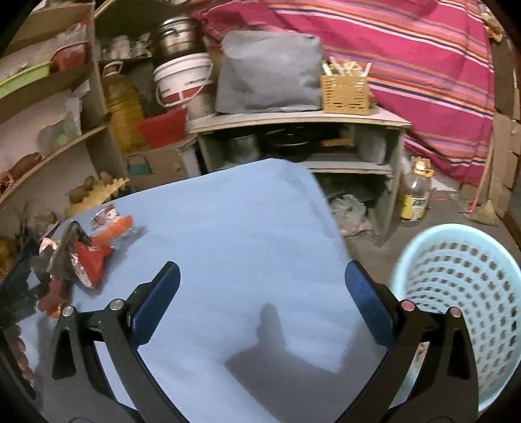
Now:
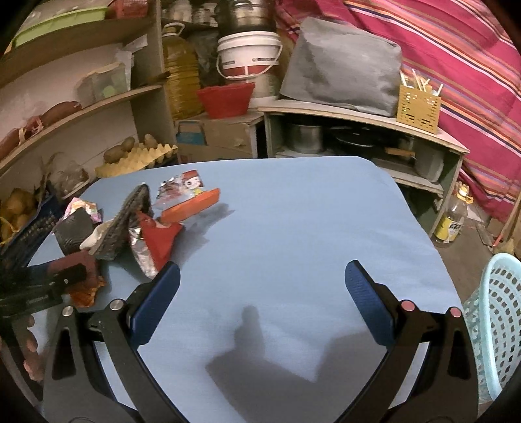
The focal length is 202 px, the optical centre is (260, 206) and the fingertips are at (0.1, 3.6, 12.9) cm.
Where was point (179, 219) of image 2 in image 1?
[105, 242]
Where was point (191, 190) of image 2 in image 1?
[111, 219]
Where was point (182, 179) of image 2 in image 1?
[104, 213]
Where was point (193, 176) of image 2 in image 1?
[111, 209]
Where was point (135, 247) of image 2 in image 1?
[77, 267]
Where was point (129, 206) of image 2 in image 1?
[66, 237]
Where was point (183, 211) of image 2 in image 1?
[107, 236]
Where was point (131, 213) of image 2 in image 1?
[69, 242]
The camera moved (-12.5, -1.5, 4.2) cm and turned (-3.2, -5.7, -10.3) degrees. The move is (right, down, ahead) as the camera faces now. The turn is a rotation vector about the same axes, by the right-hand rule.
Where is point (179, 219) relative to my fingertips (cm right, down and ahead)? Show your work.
Match in image 1: (105, 242)
Lens distortion: too large to triangulate
Depth by eye ≈ 22.3 cm
Right of the camera ≈ -9.4 cm
Down from the camera ≈ 1.5 cm
From the fingertips = (right, down, depth) - fingertips = (-9.4, 1.5, 22.3) - (0.1, 3.6, 12.9) = (-9.5, -2.1, 9.4) cm
Is that point where the fingertips would close? no
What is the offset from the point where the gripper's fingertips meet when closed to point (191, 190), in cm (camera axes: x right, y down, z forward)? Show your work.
Match in image 1: (111, 219)
Lens distortion: too large to triangulate
Depth by eye ≈ 23.6 cm
Right of the camera ≈ -8.3 cm
Down from the camera ≈ -2.0 cm
From the fingertips = (right, down, depth) - fingertips = (-8.3, -2.0, 23.6) - (0.1, 3.6, 12.9) = (-8.4, -5.6, 10.7) cm
Is that point where the fingertips would close? no
